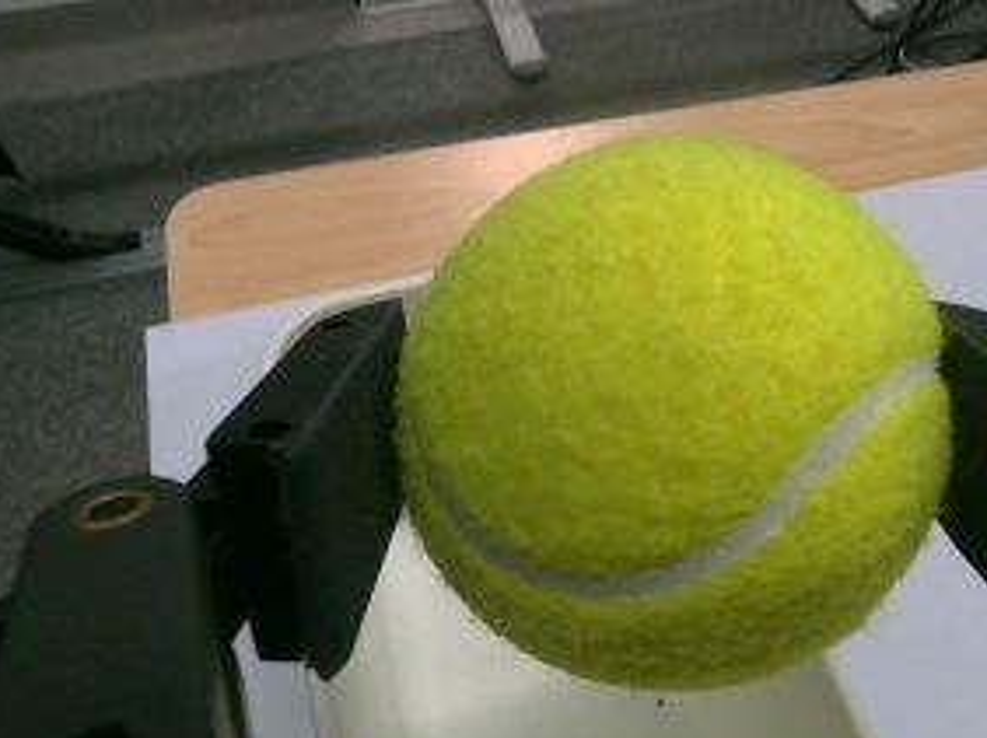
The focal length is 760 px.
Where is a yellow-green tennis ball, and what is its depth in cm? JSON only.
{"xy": [670, 396], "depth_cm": 6.1}
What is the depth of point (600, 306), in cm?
6.3
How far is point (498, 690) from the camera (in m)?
0.224
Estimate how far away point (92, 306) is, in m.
1.097
